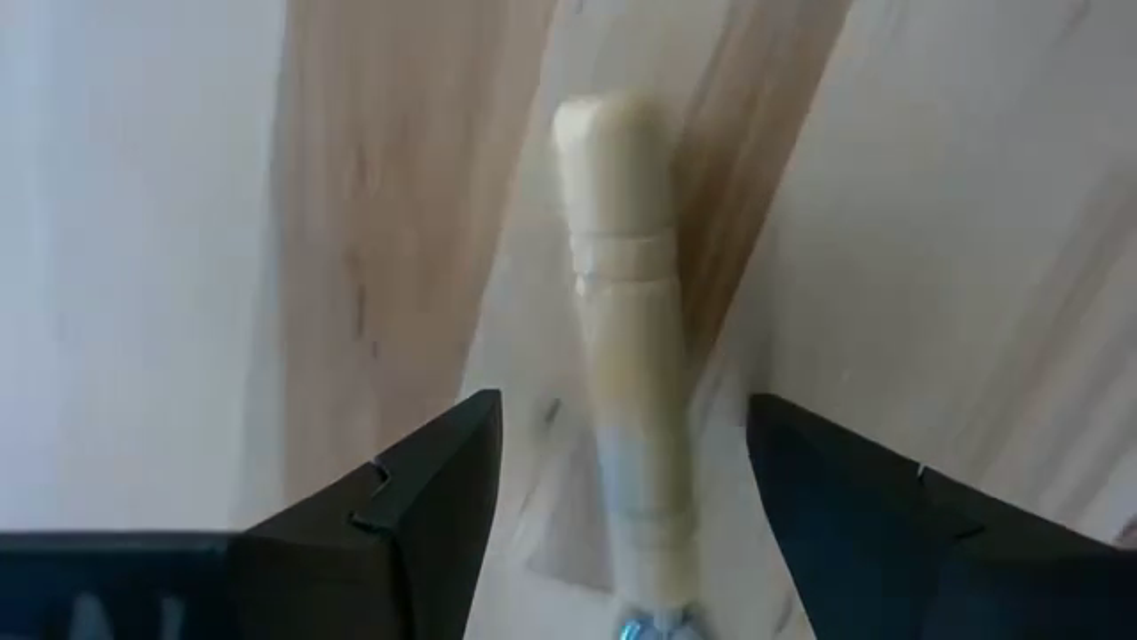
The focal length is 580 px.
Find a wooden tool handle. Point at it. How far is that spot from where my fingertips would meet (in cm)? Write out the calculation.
Where the fingertips would meet: at (626, 426), depth: about 11.0 cm
Wooden tool handle: at (606, 127), depth: about 8.4 cm
Ahead = object depth - fingertip depth = 8.4 - 11.0 = -2.6 cm
Right of the fingertips: about -0.5 cm
Down from the fingertips: about -4.8 cm
Total distance = sqrt(ahead^2 + right^2 + down^2) = sqrt((-2.6)^2 + (-0.5)^2 + (-4.8)^2) = 5.5 cm
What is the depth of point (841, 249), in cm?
9.9
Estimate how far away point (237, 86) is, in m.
0.100
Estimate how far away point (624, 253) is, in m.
0.089
